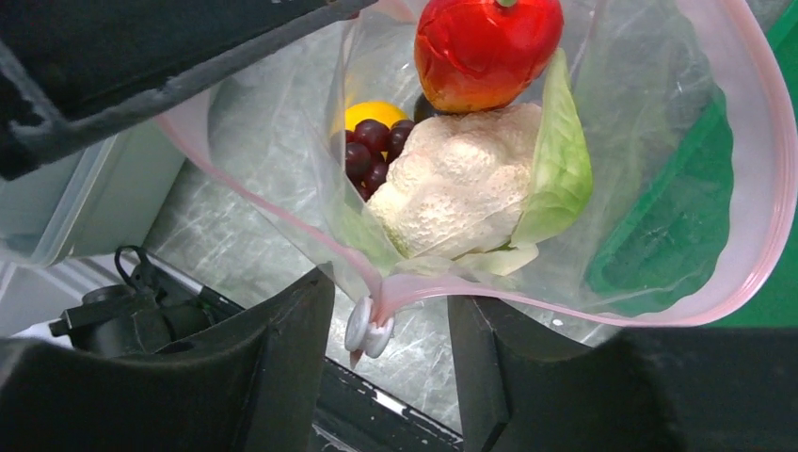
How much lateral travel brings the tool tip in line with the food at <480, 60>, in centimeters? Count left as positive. -3.4
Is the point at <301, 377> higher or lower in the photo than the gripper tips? lower
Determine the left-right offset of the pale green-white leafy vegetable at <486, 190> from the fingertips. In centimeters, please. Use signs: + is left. -3.9
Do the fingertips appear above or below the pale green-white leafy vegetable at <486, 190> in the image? below
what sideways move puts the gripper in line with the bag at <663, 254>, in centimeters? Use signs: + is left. -22.6
